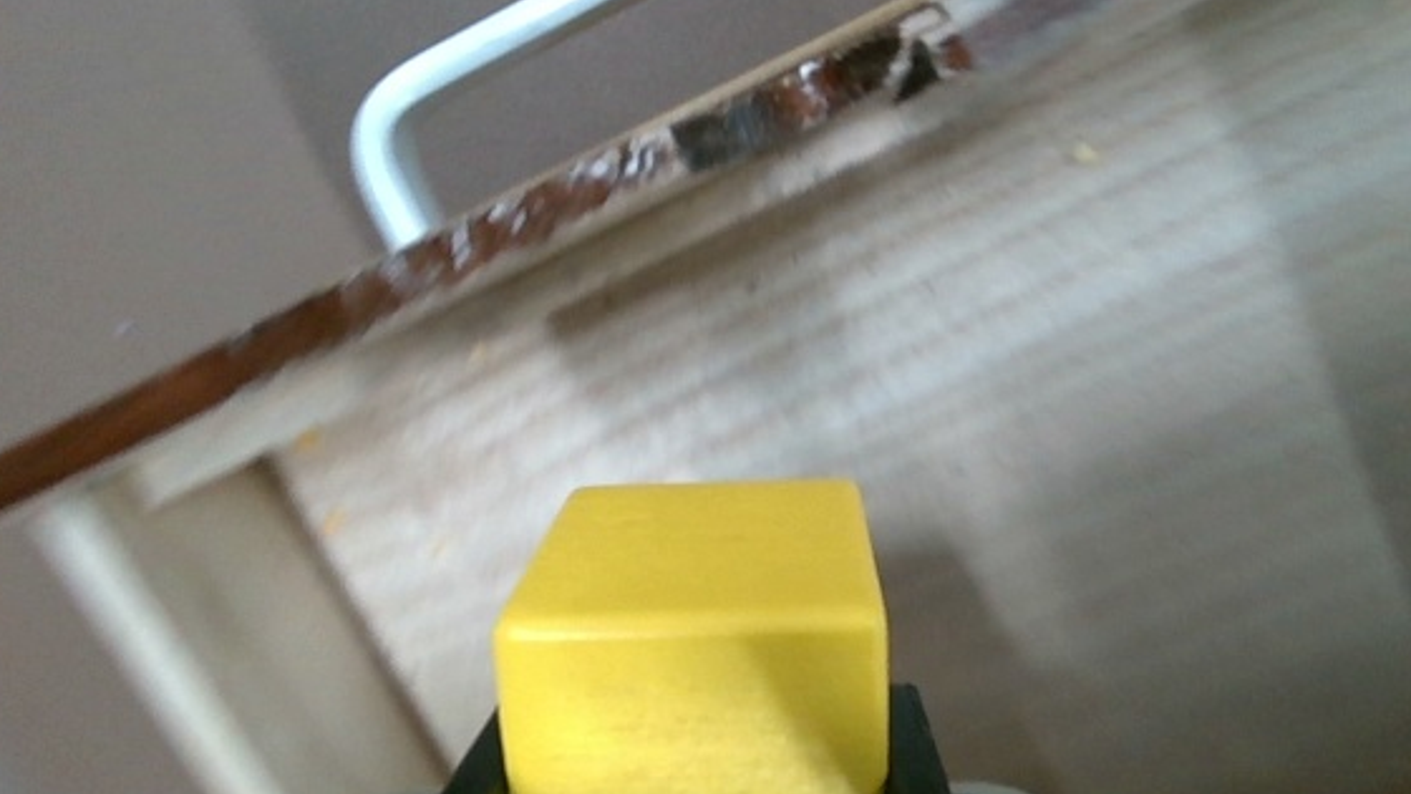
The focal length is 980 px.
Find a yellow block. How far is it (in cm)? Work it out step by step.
Pixel: (694, 631)
Edges: (501, 718), (884, 708)
Size in pixels = sqrt((884 - 501)**2 + (718 - 708)**2) = 383 px
Real size ~ 5.0 cm
Distance = focal length * real size / size in pixels = 980 * 5.0 / 383 = 12.8 cm
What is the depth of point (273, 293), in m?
0.332
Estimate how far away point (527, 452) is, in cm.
22.8
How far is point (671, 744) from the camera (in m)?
0.126
